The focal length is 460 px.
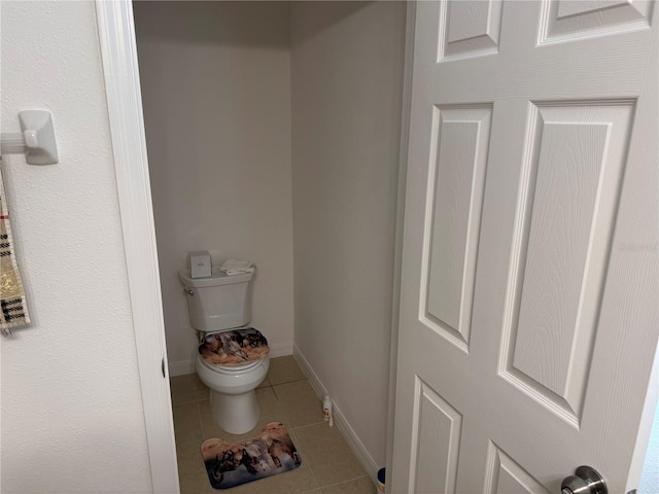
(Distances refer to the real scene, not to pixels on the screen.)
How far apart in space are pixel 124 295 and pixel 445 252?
2.53ft

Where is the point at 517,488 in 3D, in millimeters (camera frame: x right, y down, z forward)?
(424, 544, 1044)

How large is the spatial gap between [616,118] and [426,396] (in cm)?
90

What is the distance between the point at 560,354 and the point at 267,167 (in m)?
2.10

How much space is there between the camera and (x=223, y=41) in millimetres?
2479

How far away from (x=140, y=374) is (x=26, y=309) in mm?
279

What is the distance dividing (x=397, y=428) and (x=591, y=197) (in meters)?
1.04

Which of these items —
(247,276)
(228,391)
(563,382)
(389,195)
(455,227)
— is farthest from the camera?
(247,276)

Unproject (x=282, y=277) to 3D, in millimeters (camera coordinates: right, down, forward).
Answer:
(-297, 192, 2932)

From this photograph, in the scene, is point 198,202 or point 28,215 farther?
point 198,202

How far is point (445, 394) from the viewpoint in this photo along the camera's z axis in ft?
4.13

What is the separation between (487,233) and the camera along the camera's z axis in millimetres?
1036

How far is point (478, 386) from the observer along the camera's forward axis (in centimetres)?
113

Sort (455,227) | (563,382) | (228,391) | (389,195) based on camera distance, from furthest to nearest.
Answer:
(228,391) → (389,195) → (455,227) → (563,382)

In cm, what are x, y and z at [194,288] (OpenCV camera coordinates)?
(-74, 23, 252)

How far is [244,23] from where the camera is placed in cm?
249

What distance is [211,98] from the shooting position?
252 centimetres

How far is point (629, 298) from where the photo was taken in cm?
76

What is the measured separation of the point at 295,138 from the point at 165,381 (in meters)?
1.84

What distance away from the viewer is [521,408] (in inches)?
39.5

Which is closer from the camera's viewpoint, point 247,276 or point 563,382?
point 563,382

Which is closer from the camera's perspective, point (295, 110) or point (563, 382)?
point (563, 382)

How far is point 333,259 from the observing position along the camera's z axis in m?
2.27
